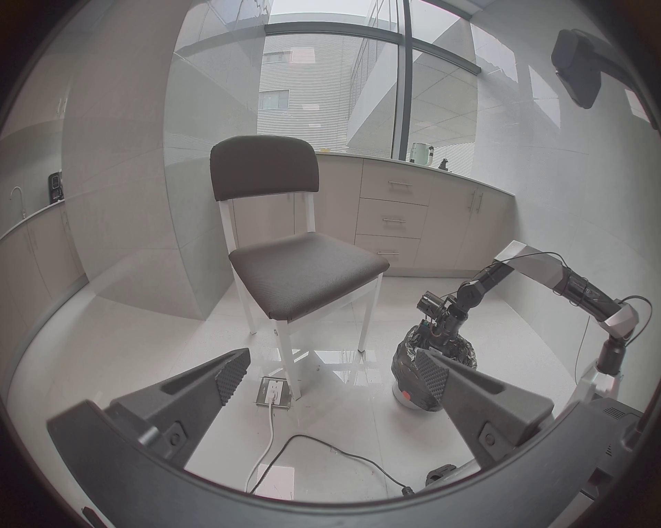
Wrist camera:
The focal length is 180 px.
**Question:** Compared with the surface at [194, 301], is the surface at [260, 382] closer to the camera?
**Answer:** yes

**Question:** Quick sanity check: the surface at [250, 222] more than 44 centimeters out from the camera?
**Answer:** yes

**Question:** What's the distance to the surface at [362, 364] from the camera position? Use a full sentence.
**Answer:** Looking through the camera, the surface at [362, 364] is about 66.2 centimeters away.

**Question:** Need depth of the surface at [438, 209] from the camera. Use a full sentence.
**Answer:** The photo places the surface at [438, 209] at a depth of 100.2 centimeters.

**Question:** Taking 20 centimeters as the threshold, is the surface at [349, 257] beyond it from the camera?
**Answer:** yes

